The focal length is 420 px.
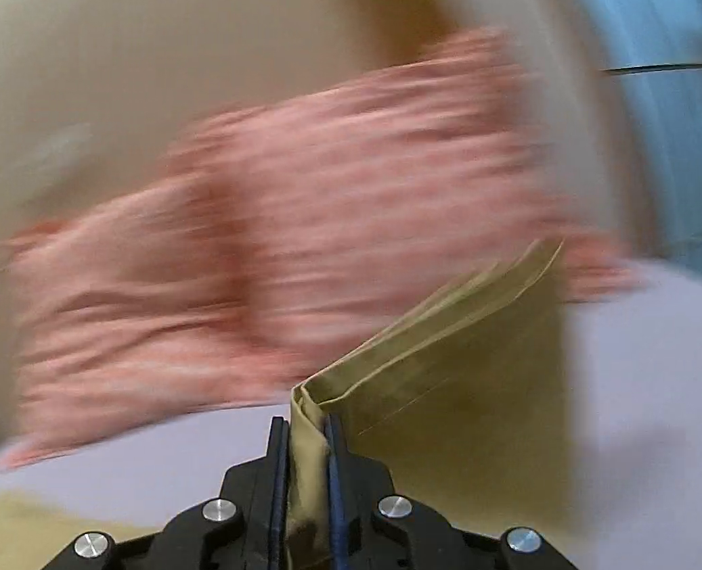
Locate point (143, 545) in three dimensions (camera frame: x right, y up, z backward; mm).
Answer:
(-40, -51, -62)

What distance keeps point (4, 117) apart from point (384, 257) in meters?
0.86

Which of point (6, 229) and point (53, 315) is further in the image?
point (6, 229)

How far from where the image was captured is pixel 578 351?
1.097ft

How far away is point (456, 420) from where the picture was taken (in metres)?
0.14

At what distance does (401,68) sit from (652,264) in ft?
1.39

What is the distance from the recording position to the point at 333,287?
0.46 meters

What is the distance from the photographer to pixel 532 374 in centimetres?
14.4

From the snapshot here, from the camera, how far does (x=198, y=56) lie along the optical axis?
60.1cm

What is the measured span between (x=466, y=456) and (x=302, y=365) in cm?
34.5

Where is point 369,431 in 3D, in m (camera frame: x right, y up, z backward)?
(0.007, -0.048, -0.132)

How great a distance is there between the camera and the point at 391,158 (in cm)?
46.9

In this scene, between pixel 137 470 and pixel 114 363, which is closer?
pixel 137 470

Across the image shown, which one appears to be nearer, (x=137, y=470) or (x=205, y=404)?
(x=137, y=470)

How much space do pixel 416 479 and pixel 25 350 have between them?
37.43 inches

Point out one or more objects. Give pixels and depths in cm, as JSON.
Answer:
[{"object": "pants", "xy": [456, 398], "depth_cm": 13.9}]

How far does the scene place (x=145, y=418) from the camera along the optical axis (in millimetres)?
492

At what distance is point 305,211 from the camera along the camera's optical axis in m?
0.48
